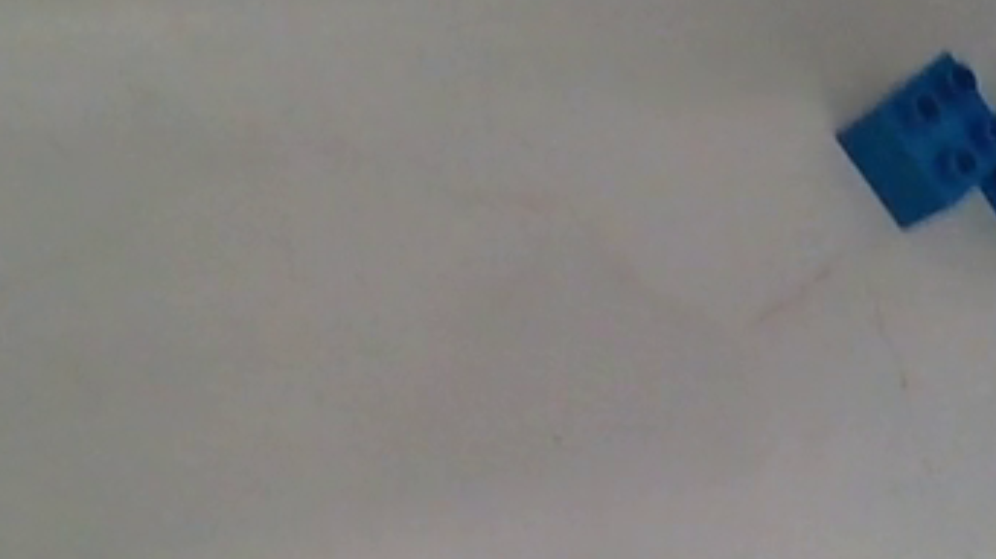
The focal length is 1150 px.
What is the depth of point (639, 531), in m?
0.256
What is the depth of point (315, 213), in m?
0.239
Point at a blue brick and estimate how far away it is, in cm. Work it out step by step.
Position in the image: (930, 138)
Opposite edges: (870, 186), (982, 103)
Apparent size = sqrt((982 - 870)^2 + (186 - 103)^2) = 139 px
Real size ≈ 3.6 cm
Depth = focal length * real size / apparent size = 1150 * 3.6 / 139 = 29.8 cm
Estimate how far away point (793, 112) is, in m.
0.295
